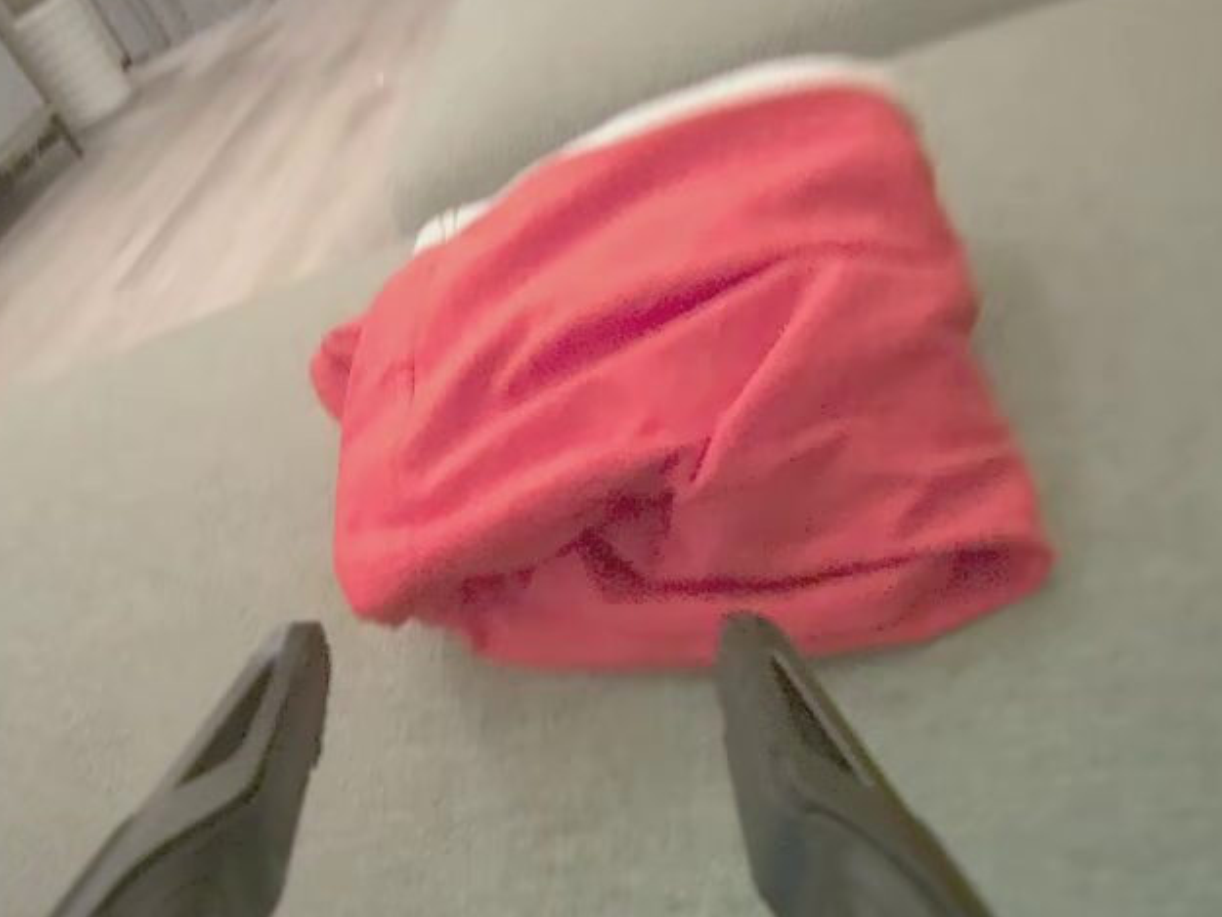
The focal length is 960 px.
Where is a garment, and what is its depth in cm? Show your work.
Pixel: (652, 384)
Edge pixels: (336, 501), (976, 312)
Size in the image = sqrt((976 - 336)^2 + (501 - 312)^2) = 667 px
True size ≈ 14.4 cm
Distance from the camera = focal length * true size / size in the image = 960 * 14.4 / 667 = 20.7 cm
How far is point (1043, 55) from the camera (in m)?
0.326
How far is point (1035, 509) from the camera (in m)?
0.188
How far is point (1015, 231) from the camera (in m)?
0.261
